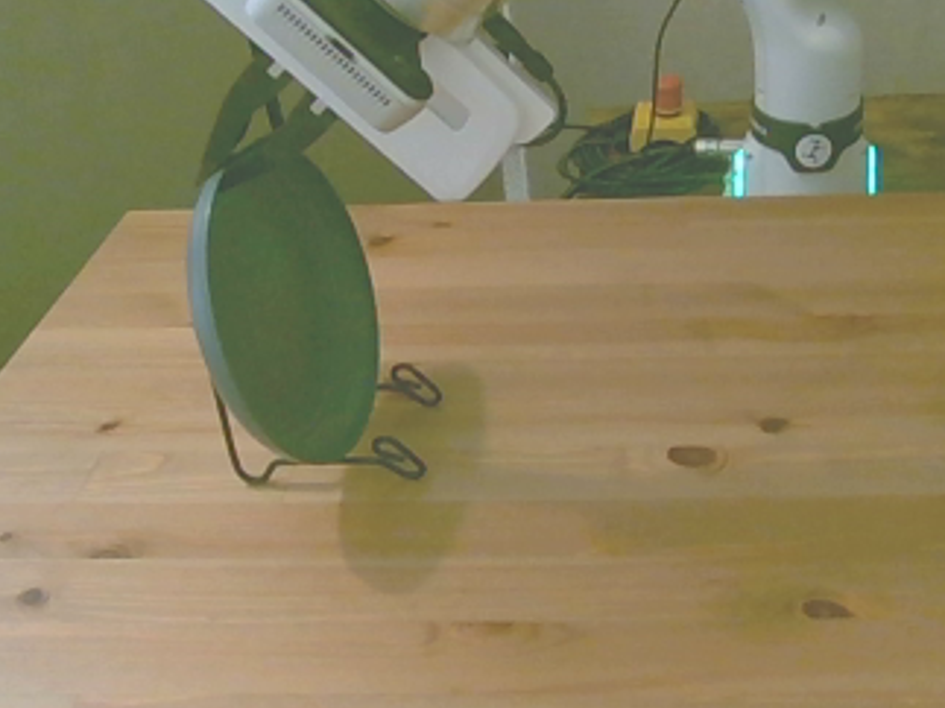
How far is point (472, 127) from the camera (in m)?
0.577
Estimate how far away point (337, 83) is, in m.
0.570
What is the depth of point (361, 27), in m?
0.555
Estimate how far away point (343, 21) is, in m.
0.552
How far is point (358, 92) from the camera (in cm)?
57.2
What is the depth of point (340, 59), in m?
0.563
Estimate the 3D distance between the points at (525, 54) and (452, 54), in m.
0.036
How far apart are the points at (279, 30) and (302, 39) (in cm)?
1.2
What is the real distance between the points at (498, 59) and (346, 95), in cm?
7.8
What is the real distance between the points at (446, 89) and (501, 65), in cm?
3.0
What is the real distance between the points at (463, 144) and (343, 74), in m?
0.068
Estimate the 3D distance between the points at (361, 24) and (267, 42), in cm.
4.9
